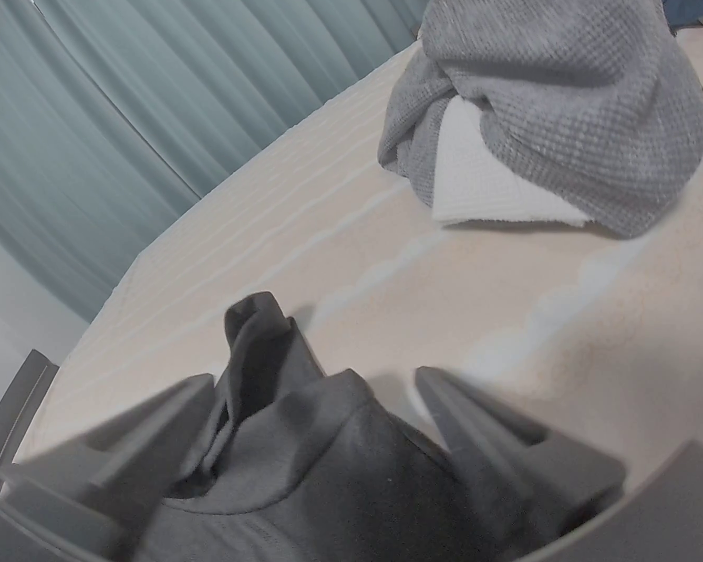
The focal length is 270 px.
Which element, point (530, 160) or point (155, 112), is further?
point (155, 112)

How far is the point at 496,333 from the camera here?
105 millimetres

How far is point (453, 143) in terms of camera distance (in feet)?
0.44

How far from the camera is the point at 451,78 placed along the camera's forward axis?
0.461 ft

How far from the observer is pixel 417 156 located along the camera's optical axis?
0.18 meters

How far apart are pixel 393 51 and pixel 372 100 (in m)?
0.91

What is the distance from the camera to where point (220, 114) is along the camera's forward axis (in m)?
1.00

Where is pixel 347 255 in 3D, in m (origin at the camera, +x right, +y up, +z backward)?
(-0.003, 0.018, -0.191)

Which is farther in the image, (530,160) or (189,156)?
(189,156)

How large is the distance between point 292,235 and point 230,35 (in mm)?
1198

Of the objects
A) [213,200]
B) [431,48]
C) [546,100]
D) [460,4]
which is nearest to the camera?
[546,100]

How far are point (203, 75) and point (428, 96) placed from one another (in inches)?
49.17

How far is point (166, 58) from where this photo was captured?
770 mm

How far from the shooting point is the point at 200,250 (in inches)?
16.45

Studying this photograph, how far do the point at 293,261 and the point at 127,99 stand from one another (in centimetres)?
142.0

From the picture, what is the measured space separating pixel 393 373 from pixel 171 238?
858mm

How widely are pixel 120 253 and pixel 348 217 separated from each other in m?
1.84

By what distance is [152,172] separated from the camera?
3.557 ft

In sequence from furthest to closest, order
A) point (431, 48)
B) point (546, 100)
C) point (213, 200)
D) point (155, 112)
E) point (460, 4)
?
point (155, 112), point (213, 200), point (431, 48), point (460, 4), point (546, 100)

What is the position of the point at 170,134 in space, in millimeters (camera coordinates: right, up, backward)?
(-855, 684, -994)

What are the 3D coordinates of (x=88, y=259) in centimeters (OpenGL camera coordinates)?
(-178.0, 7.9, -133.3)

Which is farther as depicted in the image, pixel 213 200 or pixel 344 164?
pixel 213 200

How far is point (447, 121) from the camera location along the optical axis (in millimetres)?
142
